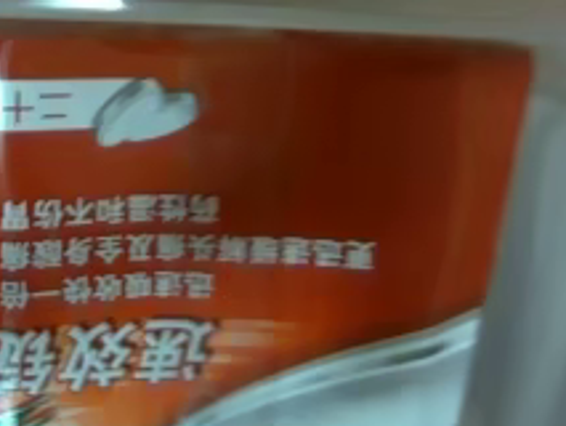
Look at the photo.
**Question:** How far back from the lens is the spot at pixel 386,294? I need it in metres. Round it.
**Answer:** Around 0.13 m.

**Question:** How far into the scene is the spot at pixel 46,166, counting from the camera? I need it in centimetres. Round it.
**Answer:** Close to 11 cm.

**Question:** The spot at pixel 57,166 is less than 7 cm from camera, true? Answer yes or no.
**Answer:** No.

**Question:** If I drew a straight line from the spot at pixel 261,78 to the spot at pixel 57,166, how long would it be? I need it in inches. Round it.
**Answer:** Roughly 1 in in a straight line.

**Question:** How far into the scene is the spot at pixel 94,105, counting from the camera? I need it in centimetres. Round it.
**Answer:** Looks like 11 cm.

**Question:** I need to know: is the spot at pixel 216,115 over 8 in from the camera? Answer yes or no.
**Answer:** No.

